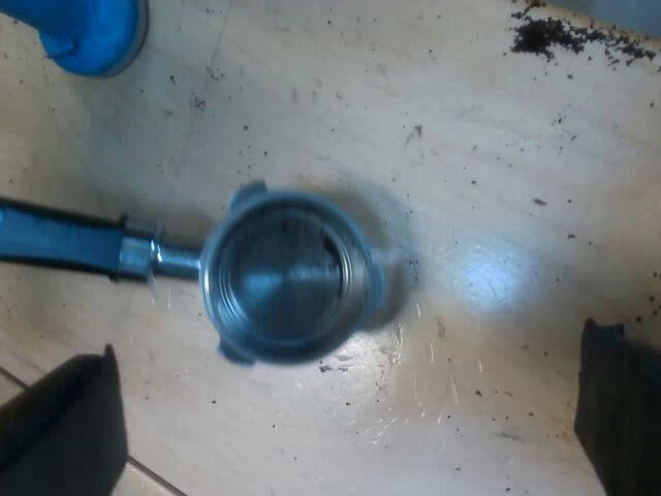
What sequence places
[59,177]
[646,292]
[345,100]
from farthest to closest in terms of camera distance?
[59,177]
[345,100]
[646,292]

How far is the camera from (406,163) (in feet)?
0.79

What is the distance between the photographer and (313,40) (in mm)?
253

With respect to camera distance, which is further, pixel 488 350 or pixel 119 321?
pixel 119 321

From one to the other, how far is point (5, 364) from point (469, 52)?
254mm

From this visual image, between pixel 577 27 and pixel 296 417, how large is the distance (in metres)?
0.18

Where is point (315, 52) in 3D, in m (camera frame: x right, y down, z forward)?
(-0.010, -0.083, 0.253)

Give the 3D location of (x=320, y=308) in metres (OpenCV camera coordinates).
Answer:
(-0.007, 0.018, 0.233)

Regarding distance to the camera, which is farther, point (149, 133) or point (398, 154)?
point (149, 133)

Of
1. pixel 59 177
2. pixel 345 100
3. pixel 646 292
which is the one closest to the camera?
pixel 646 292

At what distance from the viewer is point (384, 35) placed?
0.24 metres

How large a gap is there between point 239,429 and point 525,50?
0.19 m

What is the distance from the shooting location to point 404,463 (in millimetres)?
243

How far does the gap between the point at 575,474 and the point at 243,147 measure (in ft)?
0.58

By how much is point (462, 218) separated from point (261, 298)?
0.08 metres

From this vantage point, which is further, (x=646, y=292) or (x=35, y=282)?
(x=35, y=282)

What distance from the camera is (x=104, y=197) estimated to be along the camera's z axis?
287mm

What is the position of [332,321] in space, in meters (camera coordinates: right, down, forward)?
(-0.003, 0.023, 0.232)

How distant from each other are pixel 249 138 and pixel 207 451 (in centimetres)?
13.4

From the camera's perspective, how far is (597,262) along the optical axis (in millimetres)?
220

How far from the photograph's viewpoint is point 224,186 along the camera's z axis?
267 mm

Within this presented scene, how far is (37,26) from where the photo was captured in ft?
0.83

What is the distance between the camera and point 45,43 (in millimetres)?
272
